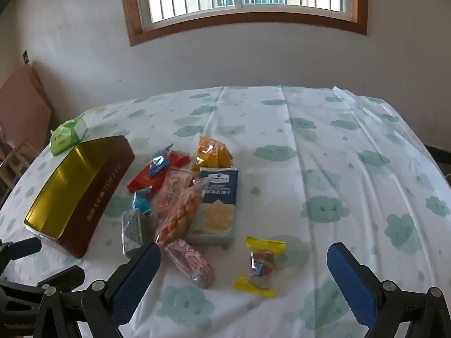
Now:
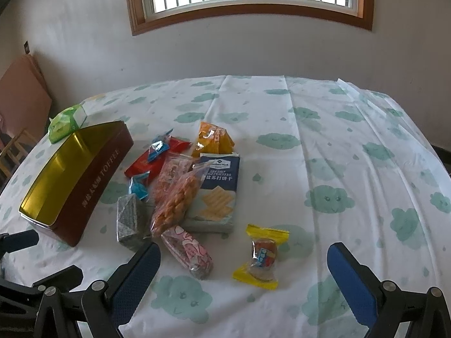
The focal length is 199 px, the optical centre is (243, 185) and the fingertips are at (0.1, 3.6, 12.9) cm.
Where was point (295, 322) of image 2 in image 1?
[292, 327]
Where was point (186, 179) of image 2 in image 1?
[188, 194]
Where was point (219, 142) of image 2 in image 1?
[217, 156]
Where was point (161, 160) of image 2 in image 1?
[162, 175]
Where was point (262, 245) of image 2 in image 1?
[260, 256]
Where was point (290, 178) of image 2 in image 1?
[287, 190]
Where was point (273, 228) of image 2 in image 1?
[271, 239]
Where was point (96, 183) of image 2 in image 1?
[99, 198]
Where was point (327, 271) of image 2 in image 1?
[325, 276]
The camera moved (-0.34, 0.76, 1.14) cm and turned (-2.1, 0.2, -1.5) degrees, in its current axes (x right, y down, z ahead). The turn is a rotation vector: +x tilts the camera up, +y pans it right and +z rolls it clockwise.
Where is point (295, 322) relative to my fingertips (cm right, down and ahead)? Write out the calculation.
Match in image 1: (292, 327)
Lens distortion: too large to triangulate
Depth by eye ≈ 14.5 cm
Right of the camera ≈ 4.7 cm
Down from the camera ≈ 12.5 cm
Offset = (right, down, depth) - fingertips = (4.7, 12.5, 14.5) - (0.1, 3.6, 12.9) = (4.6, 8.9, 1.6) cm
If I closed now, would that point be between the fingertips? no
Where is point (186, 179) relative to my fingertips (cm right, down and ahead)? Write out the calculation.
Match in image 1: (188, 194)
Lens distortion: small
Corrected for the turn = (188, 194) rotated by (2.1, -0.2, 1.5) degrees = (187, 185)
Disparity in y = 185 - 179 = 6 px, too small to triangulate
Depth by eye ≈ 20.1 cm
Right of the camera = (x - centre x) · depth / focal length = (186 - 243) · 20.1 / 199 = -5.8 cm
Down from the camera = (y - centre y) · depth / focal length = (179 - 185) · 20.1 / 199 = -0.6 cm
Offset = (right, down, depth) - fingertips = (-5.8, -0.6, 20.1) - (0.1, 3.6, 12.9) = (-5.9, -4.2, 7.2) cm
If I closed now, would that point be between the fingertips? no
